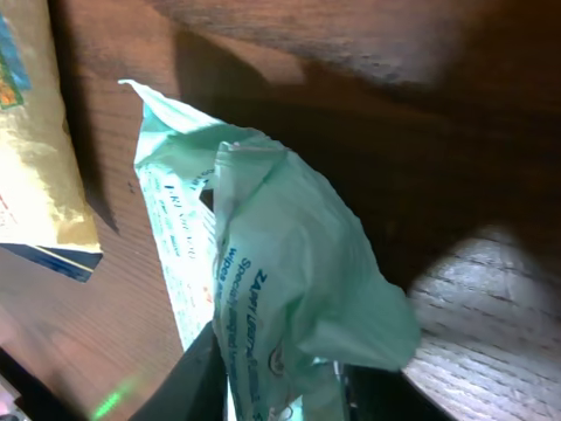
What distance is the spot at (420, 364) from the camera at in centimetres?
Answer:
approximately 9.1 centimeters
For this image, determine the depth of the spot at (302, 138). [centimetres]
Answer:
approximately 8.0 centimeters
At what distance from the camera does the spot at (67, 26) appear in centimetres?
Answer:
approximately 10.5 centimeters
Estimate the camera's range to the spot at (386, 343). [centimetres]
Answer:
approximately 6.8 centimeters
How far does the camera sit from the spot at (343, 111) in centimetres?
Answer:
approximately 7.2 centimeters
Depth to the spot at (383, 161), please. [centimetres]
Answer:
approximately 7.2 centimeters
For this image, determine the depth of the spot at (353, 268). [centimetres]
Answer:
approximately 7.1 centimeters
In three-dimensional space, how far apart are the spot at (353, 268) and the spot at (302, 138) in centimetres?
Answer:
approximately 2.9 centimeters
